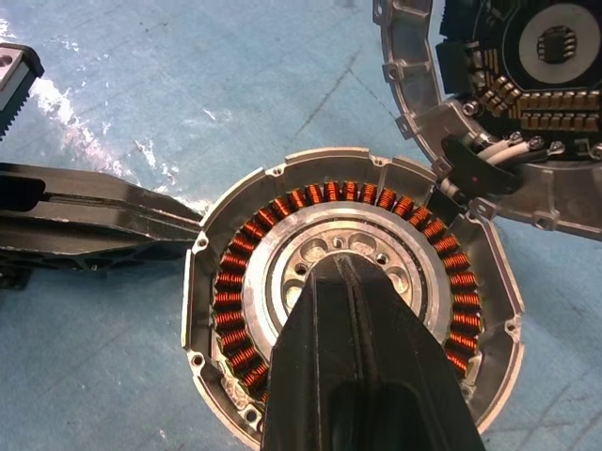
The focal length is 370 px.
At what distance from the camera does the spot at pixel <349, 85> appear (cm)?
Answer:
19 centimeters.
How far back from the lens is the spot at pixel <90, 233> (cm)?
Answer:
12 centimeters.
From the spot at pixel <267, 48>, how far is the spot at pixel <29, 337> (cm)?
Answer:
18 centimeters.
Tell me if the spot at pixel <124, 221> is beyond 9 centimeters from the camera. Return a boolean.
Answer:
True
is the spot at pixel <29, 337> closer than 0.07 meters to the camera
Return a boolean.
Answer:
False
